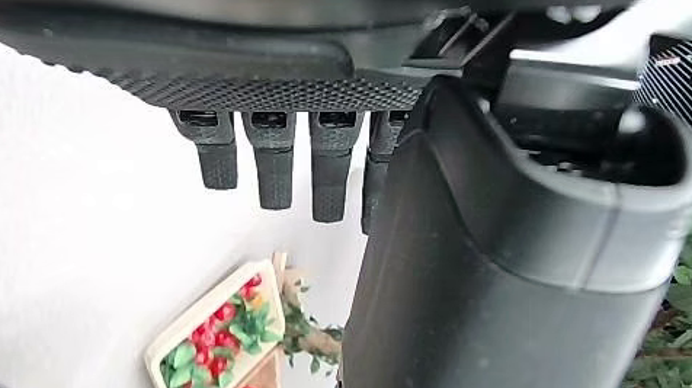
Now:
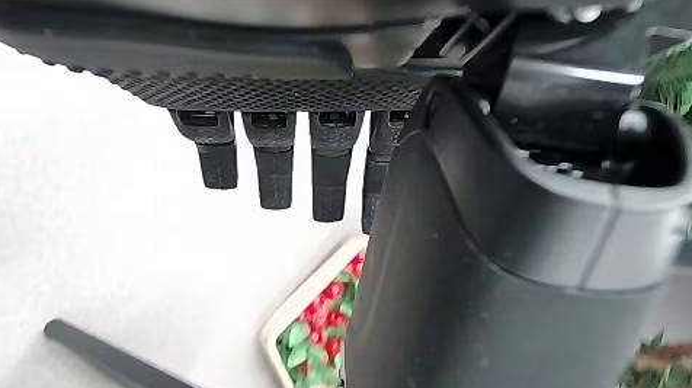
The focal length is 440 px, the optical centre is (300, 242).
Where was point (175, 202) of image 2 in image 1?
[68, 223]
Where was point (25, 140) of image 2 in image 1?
out of view
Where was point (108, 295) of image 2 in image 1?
out of view
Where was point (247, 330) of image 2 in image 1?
[132, 350]
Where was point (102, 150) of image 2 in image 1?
out of view
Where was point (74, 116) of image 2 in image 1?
out of view
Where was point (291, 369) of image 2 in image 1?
out of view
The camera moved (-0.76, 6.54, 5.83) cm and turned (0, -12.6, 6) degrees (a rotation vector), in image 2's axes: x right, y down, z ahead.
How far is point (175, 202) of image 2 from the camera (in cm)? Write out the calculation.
Same point in image 1: (68, 223)
Lens distortion: small
Corrected for the turn = (68, 223) rotated by (0, 12.6, -6) degrees = (180, 242)
Shift in y = 242 - 202 = 40 px
Pixels from centre = 242 - 242 = 0 px
Depth = (focal length × move down - pixels from centre × move ahead) / shift = (440 × 6.54 - 0 × 5.83) / 40 = (2877.6 - 0) / 40 = 2877.6 / 40 = 71.9 cm
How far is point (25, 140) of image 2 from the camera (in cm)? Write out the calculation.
Same point in image 1: out of view, so can't triangulate
Depth ≈ 54.0 cm
